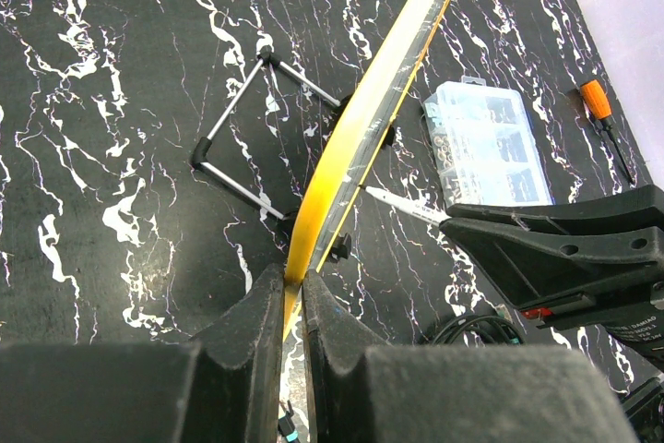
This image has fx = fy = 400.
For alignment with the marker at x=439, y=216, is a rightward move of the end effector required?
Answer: Yes.
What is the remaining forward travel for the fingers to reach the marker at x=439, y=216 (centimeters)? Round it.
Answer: 11 centimeters.
